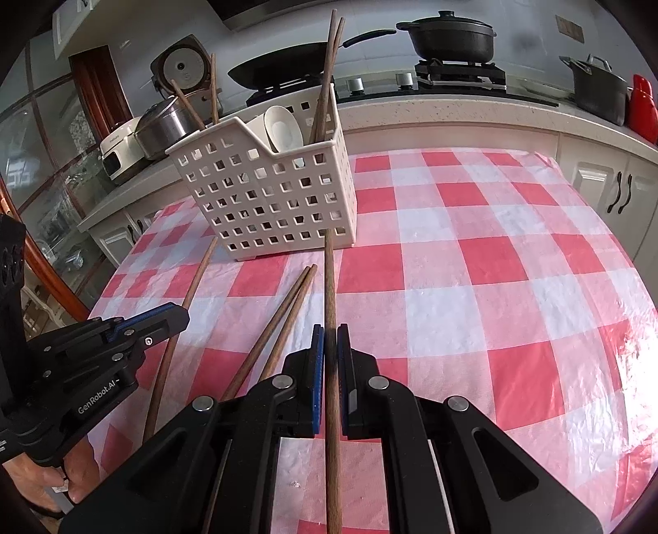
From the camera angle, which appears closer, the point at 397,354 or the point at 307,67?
the point at 397,354

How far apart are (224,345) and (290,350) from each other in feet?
0.207

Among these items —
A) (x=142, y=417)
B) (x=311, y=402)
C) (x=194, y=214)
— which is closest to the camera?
(x=311, y=402)

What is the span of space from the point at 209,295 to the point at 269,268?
72mm

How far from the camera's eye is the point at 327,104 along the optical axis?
19.4cm

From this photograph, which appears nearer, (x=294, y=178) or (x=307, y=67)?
(x=294, y=178)

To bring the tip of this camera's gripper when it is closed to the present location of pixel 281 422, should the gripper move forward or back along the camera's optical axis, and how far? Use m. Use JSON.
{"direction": "back", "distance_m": 0.063}

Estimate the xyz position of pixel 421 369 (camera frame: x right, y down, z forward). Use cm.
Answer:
(5.8, 6.3, 14.7)

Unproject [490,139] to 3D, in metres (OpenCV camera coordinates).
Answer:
(0.280, -0.233, 0.336)

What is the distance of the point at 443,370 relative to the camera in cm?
14.2

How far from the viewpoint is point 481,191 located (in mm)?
263

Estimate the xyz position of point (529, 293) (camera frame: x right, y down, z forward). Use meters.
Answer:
(0.159, 0.018, 0.157)

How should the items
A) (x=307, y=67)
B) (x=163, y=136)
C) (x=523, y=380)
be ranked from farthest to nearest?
1. (x=163, y=136)
2. (x=307, y=67)
3. (x=523, y=380)

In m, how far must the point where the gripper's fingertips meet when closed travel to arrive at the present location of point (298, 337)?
0.064

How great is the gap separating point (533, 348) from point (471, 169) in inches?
10.93

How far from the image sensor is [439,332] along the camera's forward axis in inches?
6.36

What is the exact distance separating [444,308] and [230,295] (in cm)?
19.4

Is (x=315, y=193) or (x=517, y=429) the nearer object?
(x=517, y=429)

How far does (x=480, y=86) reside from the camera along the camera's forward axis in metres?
0.403

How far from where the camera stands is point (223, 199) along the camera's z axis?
21.6 cm

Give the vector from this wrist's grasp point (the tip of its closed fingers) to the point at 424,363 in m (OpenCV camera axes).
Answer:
(0.060, 0.023, 0.020)

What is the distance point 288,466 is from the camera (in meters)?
0.119

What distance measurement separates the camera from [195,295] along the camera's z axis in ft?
0.828

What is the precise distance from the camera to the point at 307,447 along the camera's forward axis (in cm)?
12.7

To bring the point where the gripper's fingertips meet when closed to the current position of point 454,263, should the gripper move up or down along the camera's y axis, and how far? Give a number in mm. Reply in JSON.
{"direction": "up", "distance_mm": 44}

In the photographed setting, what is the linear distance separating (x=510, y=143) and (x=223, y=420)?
1.721 ft
